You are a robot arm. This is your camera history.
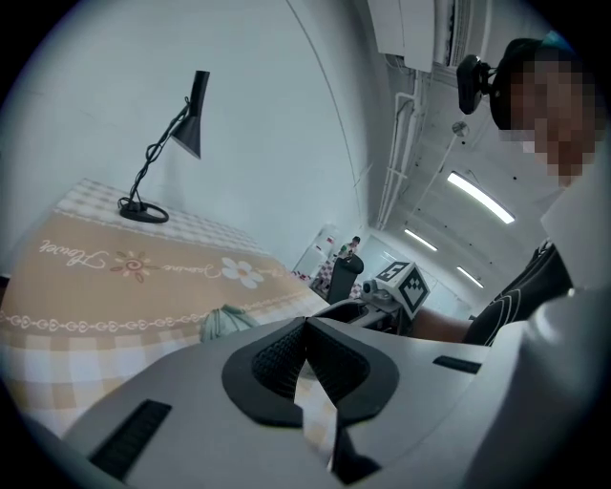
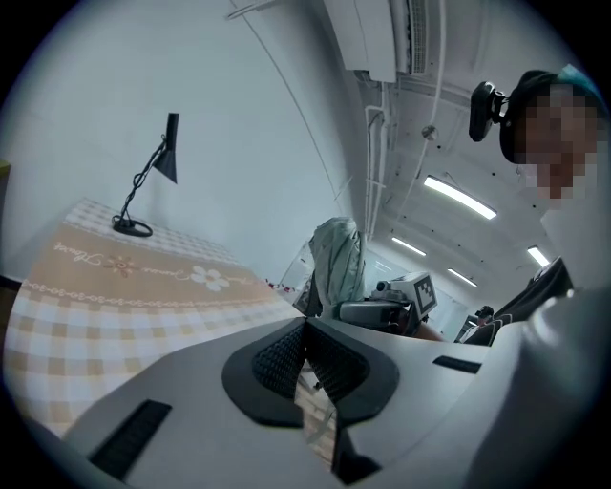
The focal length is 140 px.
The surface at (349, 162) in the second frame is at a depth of 89 in.
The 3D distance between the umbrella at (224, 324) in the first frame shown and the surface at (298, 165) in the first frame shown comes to 50 in.
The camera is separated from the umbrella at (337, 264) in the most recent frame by 8 in.
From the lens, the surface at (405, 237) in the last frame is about 176 in away.
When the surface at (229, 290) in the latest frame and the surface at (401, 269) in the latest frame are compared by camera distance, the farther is the surface at (401, 269) in the latest frame.
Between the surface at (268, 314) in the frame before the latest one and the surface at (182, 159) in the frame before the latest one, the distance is 33 in.
